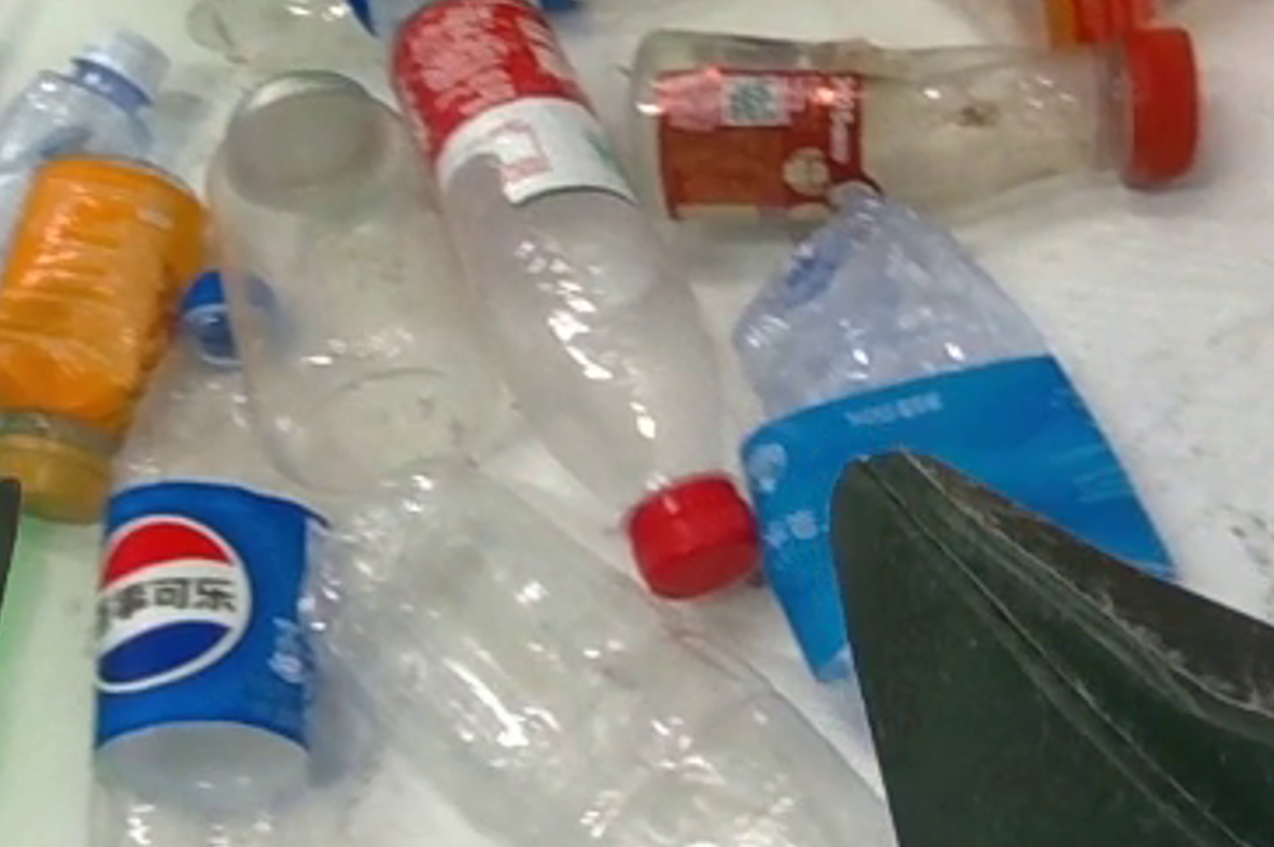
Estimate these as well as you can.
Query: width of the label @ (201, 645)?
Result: 5.5 centimeters
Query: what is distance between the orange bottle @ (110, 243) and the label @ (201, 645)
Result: 15.4 centimeters
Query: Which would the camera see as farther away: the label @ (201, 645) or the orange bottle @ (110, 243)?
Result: the orange bottle
